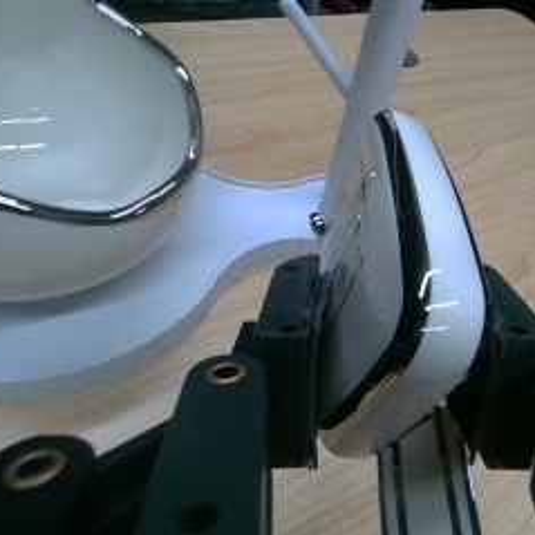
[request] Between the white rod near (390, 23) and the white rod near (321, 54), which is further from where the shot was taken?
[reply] The white rod near (321, 54)
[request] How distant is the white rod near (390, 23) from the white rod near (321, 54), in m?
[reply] About 0.045 m
